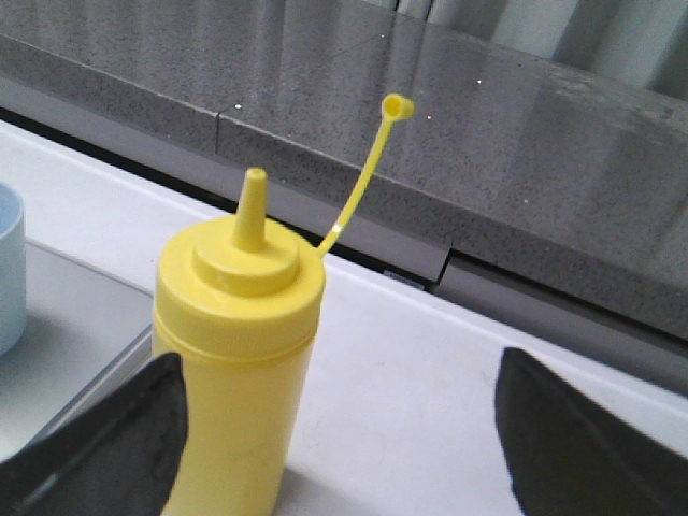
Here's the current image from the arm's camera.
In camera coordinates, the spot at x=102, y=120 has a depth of 51.2 centimetres.
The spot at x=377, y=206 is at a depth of 43.4 centimetres.
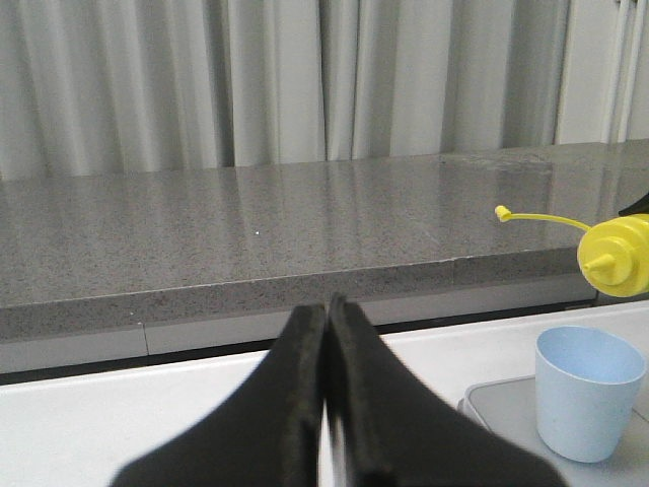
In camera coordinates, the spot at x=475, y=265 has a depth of 61.3 centimetres.
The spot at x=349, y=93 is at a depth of 114.6 centimetres.
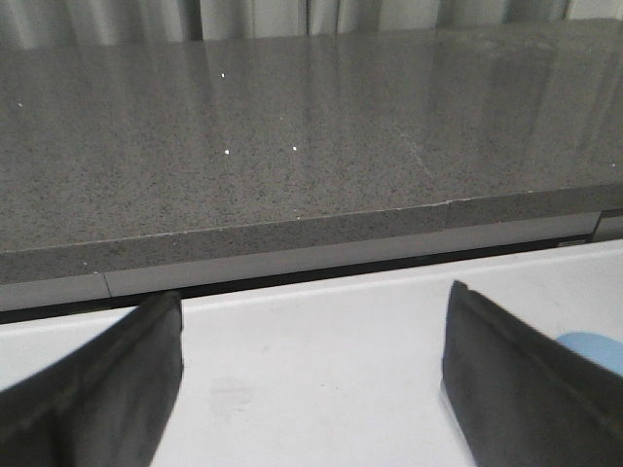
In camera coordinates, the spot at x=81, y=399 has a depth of 7.1 centimetres.
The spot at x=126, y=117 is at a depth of 68.1 centimetres.
